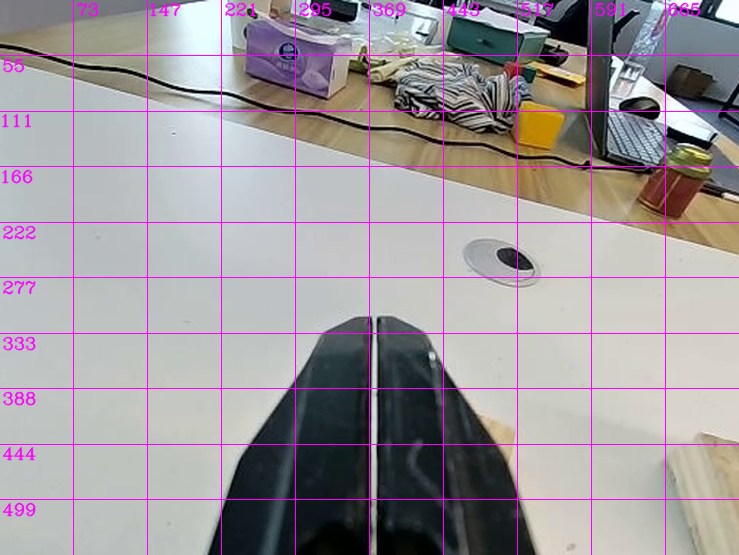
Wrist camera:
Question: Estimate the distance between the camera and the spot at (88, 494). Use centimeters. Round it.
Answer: 16

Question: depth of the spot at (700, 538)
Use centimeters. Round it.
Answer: 19

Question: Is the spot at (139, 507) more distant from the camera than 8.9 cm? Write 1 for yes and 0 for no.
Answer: 1

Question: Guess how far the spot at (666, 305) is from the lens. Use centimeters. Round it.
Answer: 34

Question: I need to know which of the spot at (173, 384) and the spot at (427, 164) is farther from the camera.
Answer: spot at (427, 164)

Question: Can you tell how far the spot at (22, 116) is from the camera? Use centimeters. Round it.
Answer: 37

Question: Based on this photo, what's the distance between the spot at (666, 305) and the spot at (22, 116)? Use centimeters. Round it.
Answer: 54

